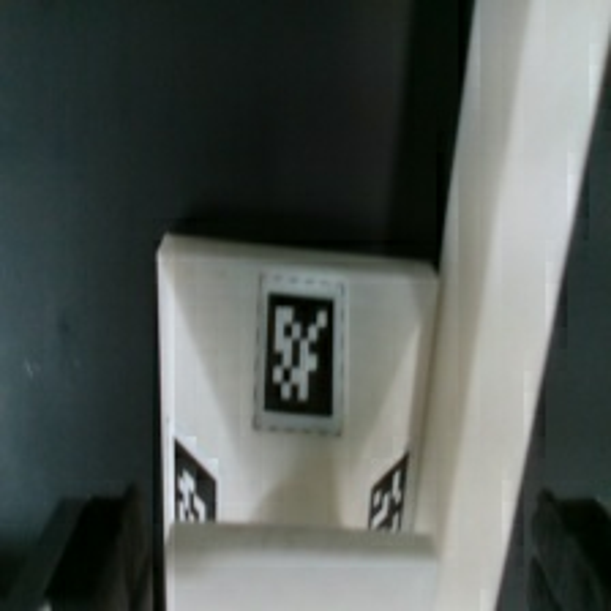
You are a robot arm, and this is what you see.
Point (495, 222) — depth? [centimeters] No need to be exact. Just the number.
11
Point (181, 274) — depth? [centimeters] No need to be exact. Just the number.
12
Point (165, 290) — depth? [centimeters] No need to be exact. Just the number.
12
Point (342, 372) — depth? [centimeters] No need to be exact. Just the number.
12
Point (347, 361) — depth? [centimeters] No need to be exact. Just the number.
12
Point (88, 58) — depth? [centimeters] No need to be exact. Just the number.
12
